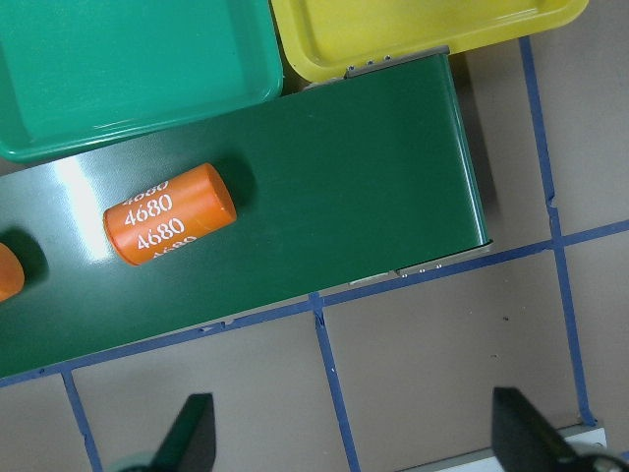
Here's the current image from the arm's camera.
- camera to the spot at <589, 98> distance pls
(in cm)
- 41.8cm.
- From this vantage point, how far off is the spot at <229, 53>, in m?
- 0.396m.
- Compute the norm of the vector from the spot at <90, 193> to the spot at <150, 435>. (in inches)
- 9.7in.
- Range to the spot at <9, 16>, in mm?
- 386mm.
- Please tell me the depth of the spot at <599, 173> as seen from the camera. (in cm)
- 42.9cm.
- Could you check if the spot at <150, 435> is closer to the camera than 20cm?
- No.
